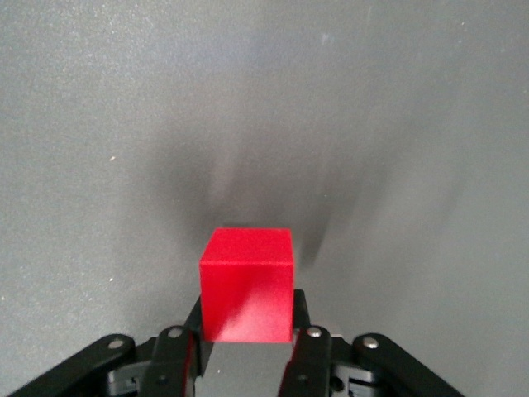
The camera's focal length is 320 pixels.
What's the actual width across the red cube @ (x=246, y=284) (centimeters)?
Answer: 3.6 centimeters.
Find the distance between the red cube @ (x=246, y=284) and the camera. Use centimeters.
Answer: 12.3 centimeters.
